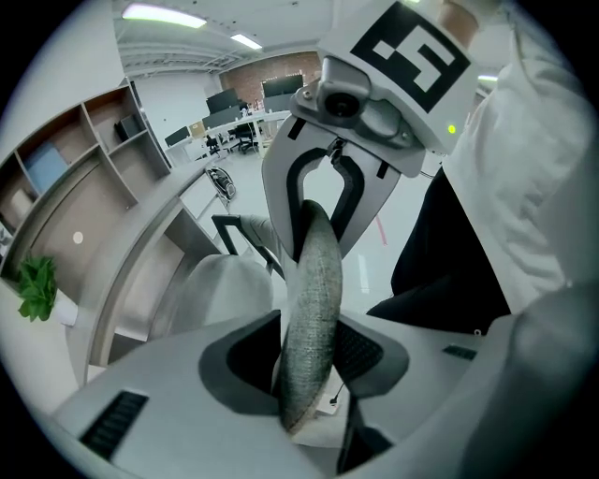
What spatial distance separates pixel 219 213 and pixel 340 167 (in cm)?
74.1

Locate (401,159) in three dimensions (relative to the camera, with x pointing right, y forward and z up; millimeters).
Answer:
(88, 95, 70)

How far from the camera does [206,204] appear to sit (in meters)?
0.591

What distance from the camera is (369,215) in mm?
113

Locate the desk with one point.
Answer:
(140, 243)

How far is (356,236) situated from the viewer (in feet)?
0.389

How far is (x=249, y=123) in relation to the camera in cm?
192.8

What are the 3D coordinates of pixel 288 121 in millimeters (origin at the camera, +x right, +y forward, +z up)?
(-8, 96, 99)

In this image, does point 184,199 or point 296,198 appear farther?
point 184,199

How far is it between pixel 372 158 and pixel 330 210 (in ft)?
4.146

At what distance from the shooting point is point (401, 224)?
42.92 inches

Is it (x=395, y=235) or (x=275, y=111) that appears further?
(x=275, y=111)

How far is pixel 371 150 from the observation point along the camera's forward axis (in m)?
0.097

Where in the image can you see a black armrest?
[229, 229]

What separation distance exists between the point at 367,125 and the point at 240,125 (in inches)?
127.25

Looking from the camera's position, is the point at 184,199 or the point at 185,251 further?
the point at 185,251

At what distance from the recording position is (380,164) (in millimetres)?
101

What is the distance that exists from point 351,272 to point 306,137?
3.015 ft

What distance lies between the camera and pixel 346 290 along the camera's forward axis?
2.717 feet
